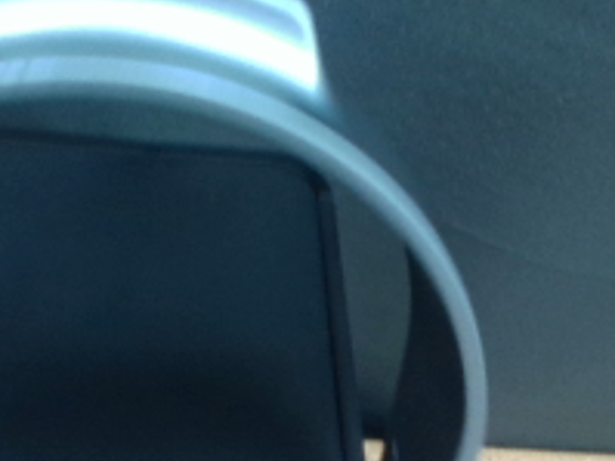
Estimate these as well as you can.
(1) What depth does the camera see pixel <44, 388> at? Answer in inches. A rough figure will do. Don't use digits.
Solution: Nine inches
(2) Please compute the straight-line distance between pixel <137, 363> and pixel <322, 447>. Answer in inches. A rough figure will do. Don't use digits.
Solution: Two inches
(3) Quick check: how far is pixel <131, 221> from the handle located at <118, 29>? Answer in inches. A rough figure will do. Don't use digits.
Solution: Six inches
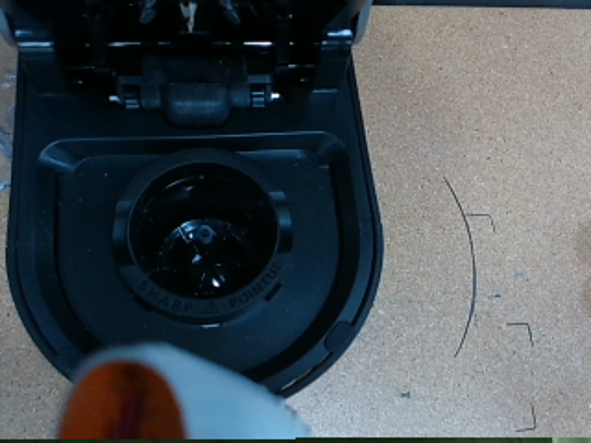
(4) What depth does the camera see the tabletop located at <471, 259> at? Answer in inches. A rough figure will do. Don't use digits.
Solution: Nineteen inches
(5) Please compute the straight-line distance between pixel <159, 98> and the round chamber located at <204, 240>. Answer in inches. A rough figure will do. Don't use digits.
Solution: Two inches
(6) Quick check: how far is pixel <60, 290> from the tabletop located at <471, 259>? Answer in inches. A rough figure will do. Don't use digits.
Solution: Fifteen inches
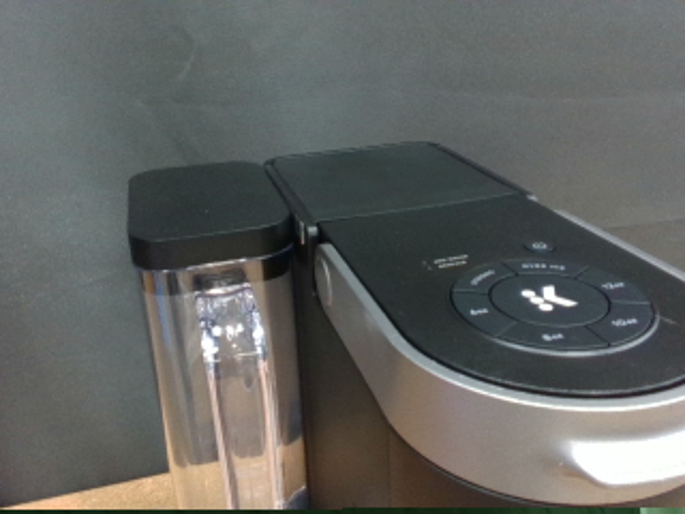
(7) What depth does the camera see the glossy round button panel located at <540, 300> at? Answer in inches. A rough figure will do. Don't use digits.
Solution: Nine inches
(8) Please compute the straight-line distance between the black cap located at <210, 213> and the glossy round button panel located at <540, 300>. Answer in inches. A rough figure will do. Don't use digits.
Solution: Seven inches
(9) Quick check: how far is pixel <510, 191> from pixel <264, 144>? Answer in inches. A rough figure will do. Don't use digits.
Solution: Nine inches
